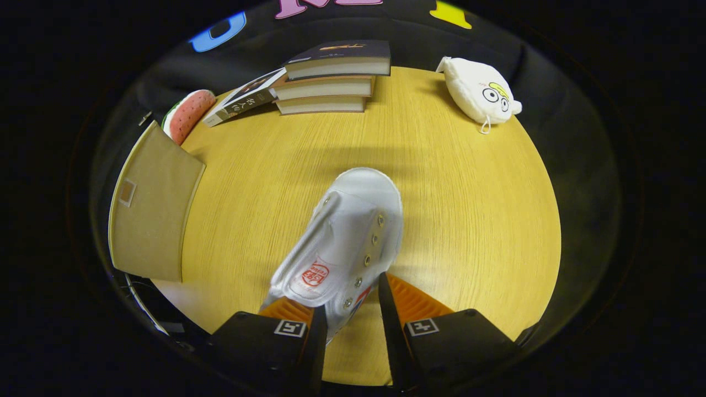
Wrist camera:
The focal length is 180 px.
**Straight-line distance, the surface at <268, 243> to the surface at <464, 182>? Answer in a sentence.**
It's about 10.3in.

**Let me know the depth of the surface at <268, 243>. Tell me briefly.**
Estimated at 8.0in.

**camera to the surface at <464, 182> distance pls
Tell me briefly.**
Somewhere near 8.0in.

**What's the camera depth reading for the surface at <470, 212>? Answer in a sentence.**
That's 7.3in.

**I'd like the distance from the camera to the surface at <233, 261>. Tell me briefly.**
7.8in, roughly.

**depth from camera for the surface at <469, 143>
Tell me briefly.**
Close to 8.9in.

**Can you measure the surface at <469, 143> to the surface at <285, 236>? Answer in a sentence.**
I get 11.8in.

